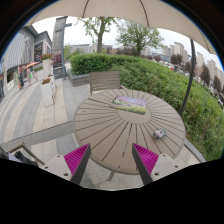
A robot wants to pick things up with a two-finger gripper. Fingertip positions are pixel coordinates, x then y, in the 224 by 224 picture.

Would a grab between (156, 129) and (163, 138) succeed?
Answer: Yes

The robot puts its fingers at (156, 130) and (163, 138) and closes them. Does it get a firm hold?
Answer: Yes

